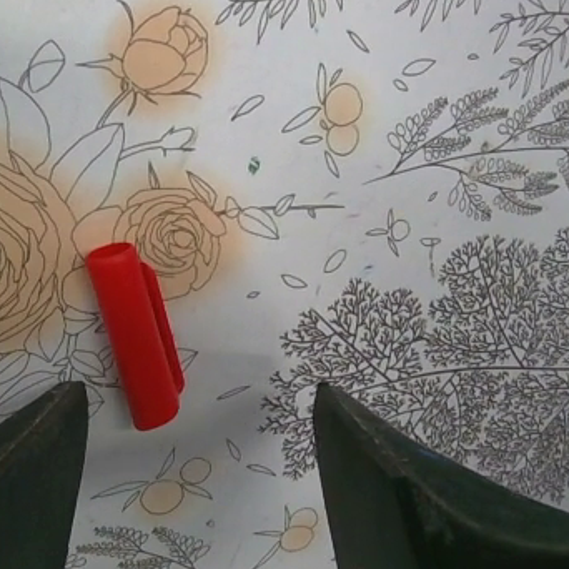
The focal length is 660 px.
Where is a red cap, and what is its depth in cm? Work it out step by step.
Pixel: (137, 335)
Edges: (113, 242), (166, 421)
Size in pixels = sqrt((166 - 113)^2 + (421 - 242)^2) = 187 px
Actual size ≈ 4.2 cm
Distance = focal length * actual size / size in pixels = 660 * 4.2 / 187 = 14.8 cm
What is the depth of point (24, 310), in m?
0.140
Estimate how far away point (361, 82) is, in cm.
15.1
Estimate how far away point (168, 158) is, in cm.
14.1
